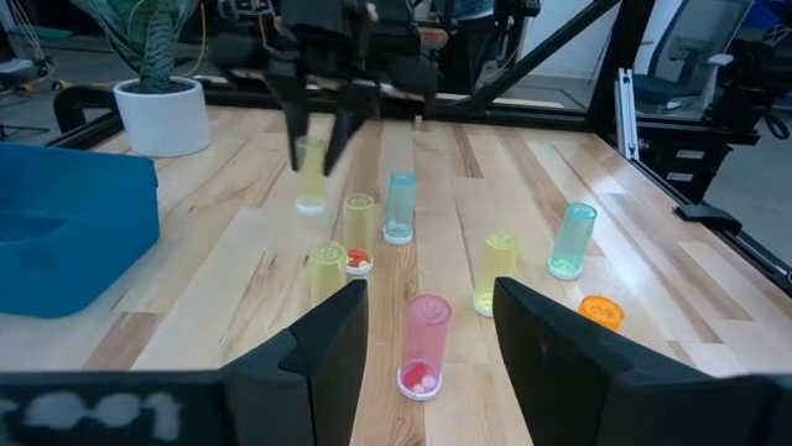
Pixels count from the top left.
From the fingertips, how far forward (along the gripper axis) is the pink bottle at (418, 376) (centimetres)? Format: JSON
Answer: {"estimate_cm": 9.2}
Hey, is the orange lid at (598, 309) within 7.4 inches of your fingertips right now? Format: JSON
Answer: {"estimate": true}
